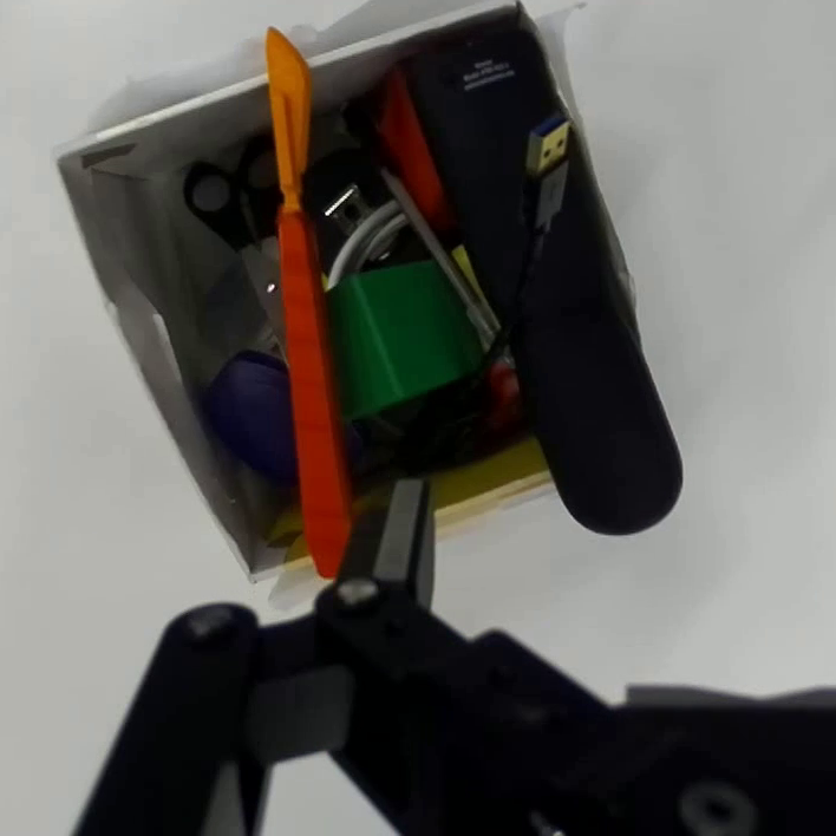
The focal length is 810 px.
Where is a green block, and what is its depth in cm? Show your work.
Location: (405, 341)
Opposite edges: (368, 271), (418, 396)
Size in the image = √((418 - 368)² + (396 - 271)²) = 135 px
Real size ≈ 5.1 cm
Distance = focal length × real size / size in the image = 810 × 5.1 / 135 = 30.6 cm
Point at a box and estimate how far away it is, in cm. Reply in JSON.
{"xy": [158, 255], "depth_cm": 35.6}
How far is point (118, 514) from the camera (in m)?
0.41
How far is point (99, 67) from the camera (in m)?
0.37
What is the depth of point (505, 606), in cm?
44.2
